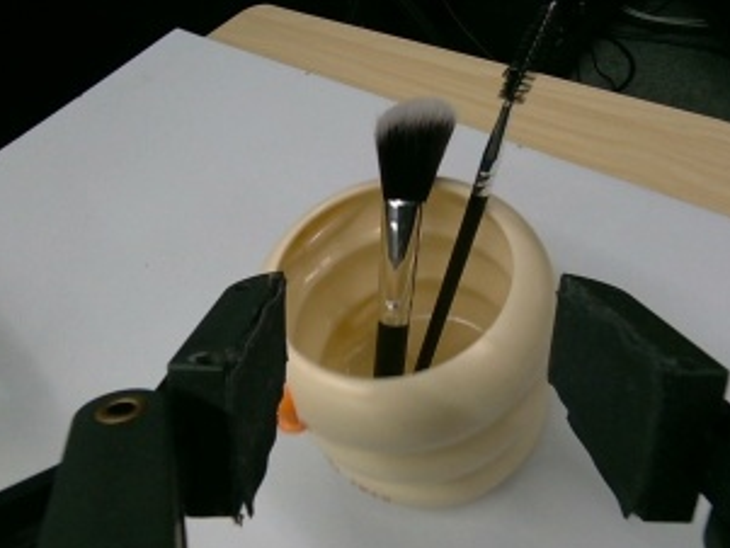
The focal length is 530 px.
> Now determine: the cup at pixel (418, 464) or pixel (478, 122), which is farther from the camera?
Pixel (478, 122)
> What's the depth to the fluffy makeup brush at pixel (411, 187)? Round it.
18 centimeters
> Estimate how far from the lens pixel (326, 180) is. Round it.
35 centimeters
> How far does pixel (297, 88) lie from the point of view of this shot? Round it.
42 centimeters
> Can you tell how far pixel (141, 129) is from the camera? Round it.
44 centimeters
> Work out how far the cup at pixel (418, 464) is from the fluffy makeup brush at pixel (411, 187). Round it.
9 centimeters
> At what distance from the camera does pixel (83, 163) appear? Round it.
43 centimeters
